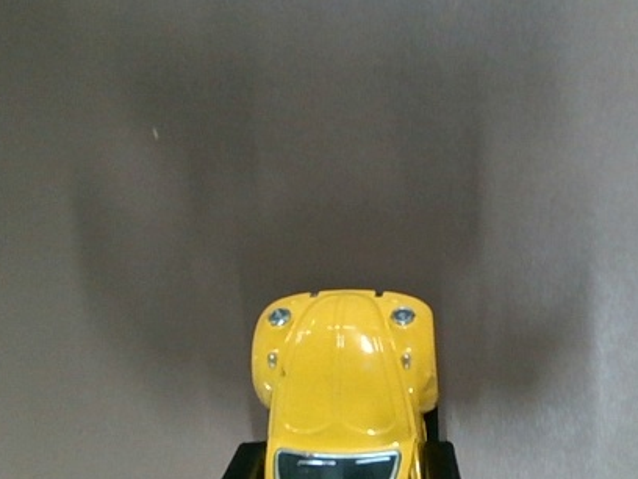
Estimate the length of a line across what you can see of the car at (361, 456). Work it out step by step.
Actual span ≈ 3.5 cm
Edges: (266, 456), (419, 456)
Span in pixels = 419 − 266 = 153 px
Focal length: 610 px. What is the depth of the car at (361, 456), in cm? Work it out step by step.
Distance = focal length × actual span ÷ span in pixels = 610 × 3.5 ÷ 153 = 14.0 cm
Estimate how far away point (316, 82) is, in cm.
15.8
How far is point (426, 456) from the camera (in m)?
0.147
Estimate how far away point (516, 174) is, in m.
0.154
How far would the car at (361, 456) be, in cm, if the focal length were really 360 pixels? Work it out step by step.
Distance = focal length × actual span ÷ span in pixels = 360 × 3.5 ÷ 153 = 8.2 cm
